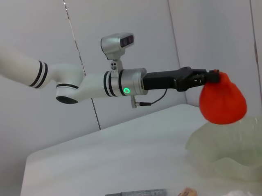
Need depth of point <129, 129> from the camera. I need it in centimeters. around 83cm
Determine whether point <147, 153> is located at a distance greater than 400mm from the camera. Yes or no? yes
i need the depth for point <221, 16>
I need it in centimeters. around 67cm
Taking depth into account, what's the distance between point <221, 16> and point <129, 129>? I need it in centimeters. around 44cm
